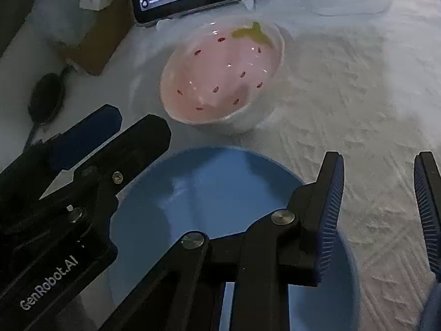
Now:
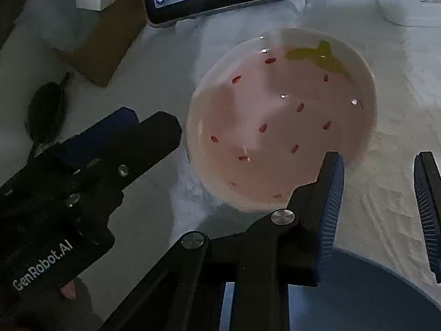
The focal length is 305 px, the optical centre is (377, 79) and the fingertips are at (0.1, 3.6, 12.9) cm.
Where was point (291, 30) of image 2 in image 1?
[236, 17]
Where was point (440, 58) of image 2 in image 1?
[349, 35]
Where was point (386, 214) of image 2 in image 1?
[296, 145]
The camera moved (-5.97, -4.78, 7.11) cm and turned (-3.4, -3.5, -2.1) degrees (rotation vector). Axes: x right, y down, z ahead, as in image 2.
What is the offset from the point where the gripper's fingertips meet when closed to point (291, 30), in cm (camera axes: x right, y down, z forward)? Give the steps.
In image 1: (236, 17)
Lens distortion: too large to triangulate
Depth by eye ≈ 20.0 cm
Right of the camera ≈ -5.9 cm
Down from the camera ≈ -3.4 cm
Offset = (right, down, depth) - fingertips = (-5.9, -3.4, 20.0) - (0.1, 3.6, 12.9) = (-6.0, -7.0, 7.1) cm
If I closed now, would that point be between the fingertips? no
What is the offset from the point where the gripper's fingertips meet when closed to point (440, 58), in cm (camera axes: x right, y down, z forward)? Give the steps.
In image 1: (349, 35)
Lens distortion: small
Corrected for the turn = (349, 35) rotated by (3.4, 3.5, 2.1) degrees = (369, 16)
Parallax in x = 369 - 440 = -71 px
Pixels from centre = 369 - 377 = -8 px
Depth = (focal length * move right - pixels from centre * move ahead) / parallax = (305 * (-5.97) - (-8) * 7.11) / (-71) = (-1820.85 - (-56.88)) / (-71) = -1763.97 / (-71) = 24.8 cm
Right of the camera = (x - centre x) * depth / focal length = (440 - 377) * 24.8 / 305 = 5.1 cm
Down from the camera = (y - centre y) * depth / focal length = (58 - 79) * 24.8 / 305 = -1.7 cm
Offset = (right, down, depth) - fingertips = (5.1, -1.7, 24.8) - (0.1, 3.6, 12.9) = (5.0, -5.3, 11.9) cm
If I closed now, would that point be between the fingertips? no
